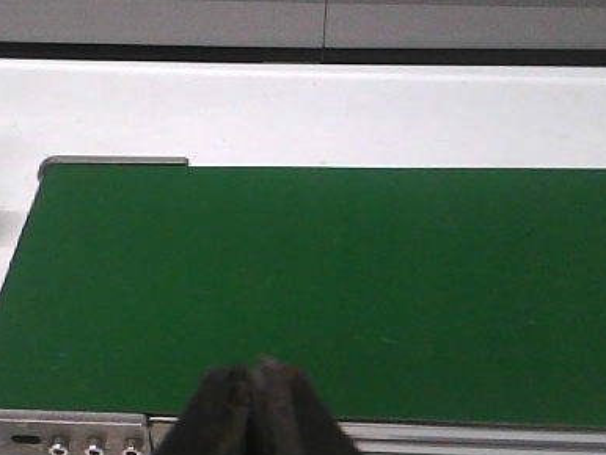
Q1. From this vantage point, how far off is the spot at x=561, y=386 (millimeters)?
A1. About 310 mm

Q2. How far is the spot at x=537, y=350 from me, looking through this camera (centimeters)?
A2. About 32.2 cm

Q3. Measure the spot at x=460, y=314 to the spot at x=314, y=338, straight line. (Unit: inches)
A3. About 2.5 in

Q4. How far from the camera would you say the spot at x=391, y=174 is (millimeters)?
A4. About 399 mm

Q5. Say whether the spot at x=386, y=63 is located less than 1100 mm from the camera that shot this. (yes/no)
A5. Yes

